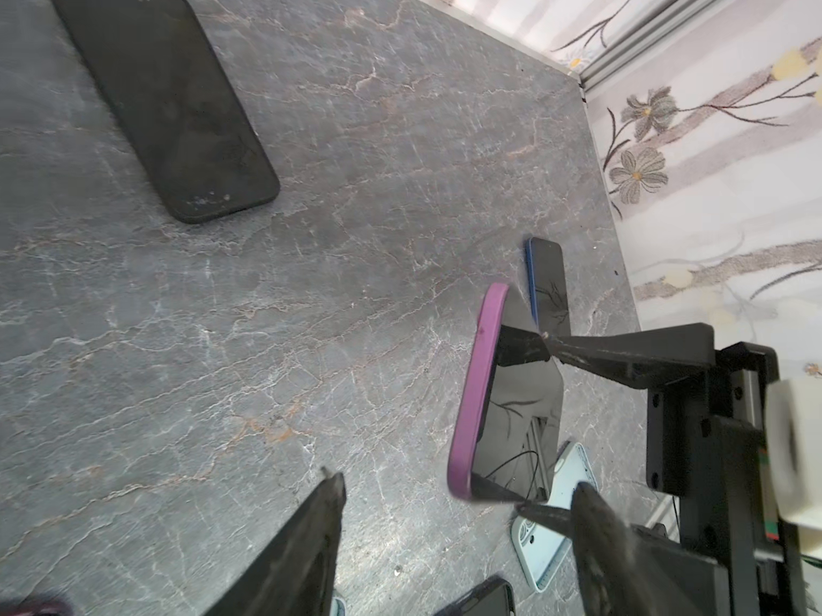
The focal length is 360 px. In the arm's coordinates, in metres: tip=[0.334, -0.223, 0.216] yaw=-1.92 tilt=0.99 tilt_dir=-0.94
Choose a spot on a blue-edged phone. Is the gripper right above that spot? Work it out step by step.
Blue-edged phone: pixel (546, 279)
Spot straight below the gripper: (258, 446)
Gap right in the picture ≈ 0.318 m
Gap up in the picture ≈ 0.176 m
Picture right, in the arm's axes = (cos(yaw), sin(yaw)) = (cos(-1.92), sin(-1.92)) = (-0.342, -0.940)
Picture up, in the arm's axes = (-sin(yaw), cos(yaw)) = (0.940, -0.342)
Move = gap right × picture right + gap up × picture up = 0.318 × (-0.342, -0.940) + 0.176 × (0.940, -0.342) = (0.057, -0.359) m
Goal = tip + move = (0.334, -0.223) + (0.057, -0.359) = (0.391, -0.582) m
Length of the move = √(0.057² + (-0.359)²) = 0.363 m
Lined up (within 0.02 m)? 0.363 ≥ 0.02, so no
